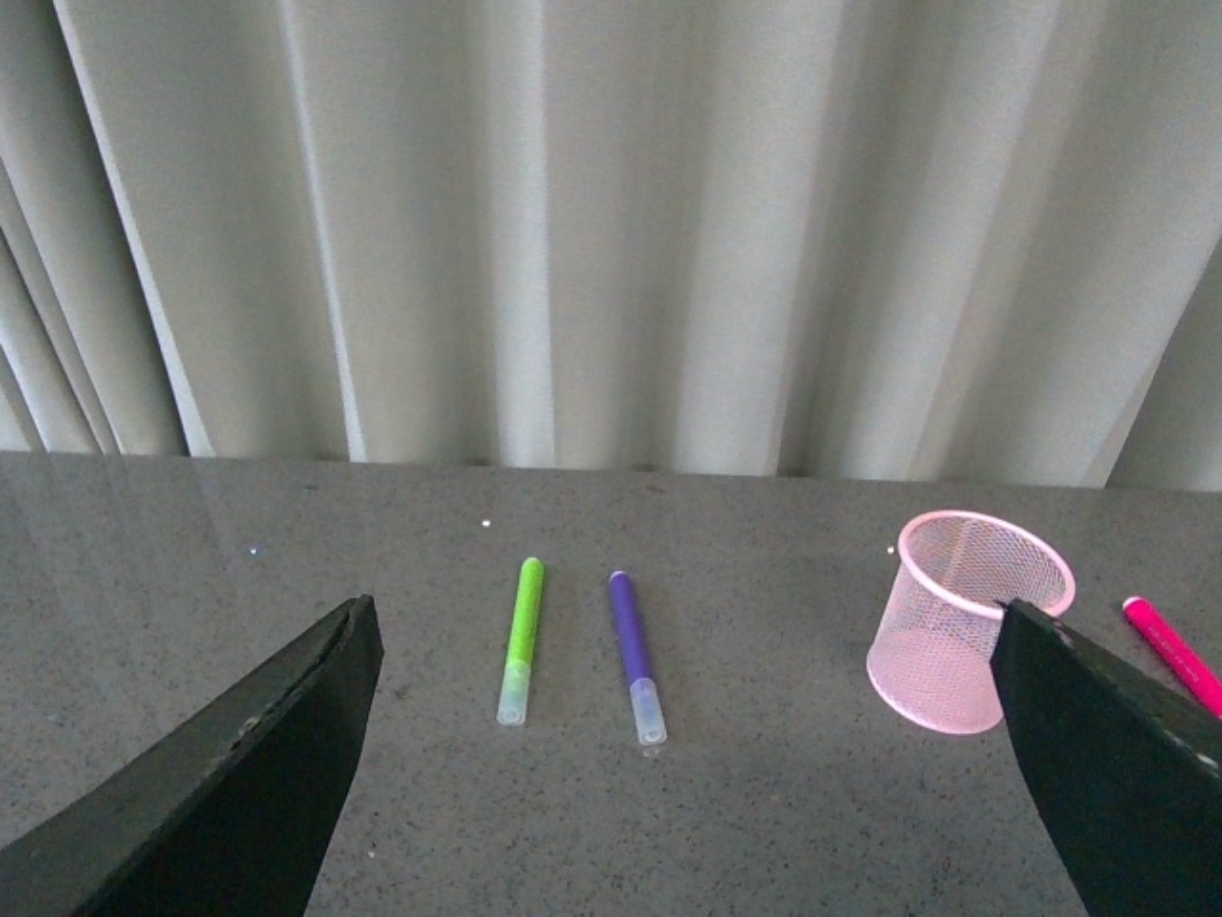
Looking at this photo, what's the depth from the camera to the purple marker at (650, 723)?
around 42.0 cm
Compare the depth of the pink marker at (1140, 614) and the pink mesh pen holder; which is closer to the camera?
the pink mesh pen holder
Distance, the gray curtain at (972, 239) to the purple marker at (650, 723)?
around 40.1 cm
